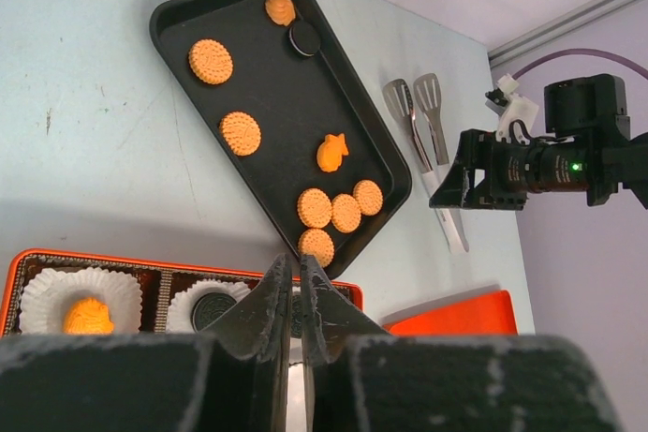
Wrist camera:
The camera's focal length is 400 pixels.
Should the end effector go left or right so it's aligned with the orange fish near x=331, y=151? Right.
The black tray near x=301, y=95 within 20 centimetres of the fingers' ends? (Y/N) N.
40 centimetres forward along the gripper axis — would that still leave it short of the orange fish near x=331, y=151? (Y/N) N.
